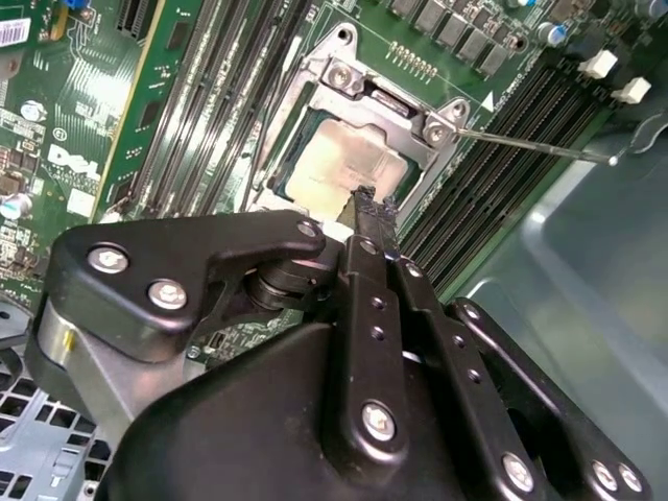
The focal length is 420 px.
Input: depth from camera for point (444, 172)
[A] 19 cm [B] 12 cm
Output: [A]
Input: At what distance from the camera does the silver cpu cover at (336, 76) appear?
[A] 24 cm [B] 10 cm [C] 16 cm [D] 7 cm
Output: [C]
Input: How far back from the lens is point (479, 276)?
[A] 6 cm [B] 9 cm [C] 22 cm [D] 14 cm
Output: [C]
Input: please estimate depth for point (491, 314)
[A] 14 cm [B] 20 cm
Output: [B]
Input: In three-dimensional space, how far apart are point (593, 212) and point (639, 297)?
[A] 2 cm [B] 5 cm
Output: [B]
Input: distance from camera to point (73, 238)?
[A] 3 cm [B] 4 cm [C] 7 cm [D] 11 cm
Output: [C]
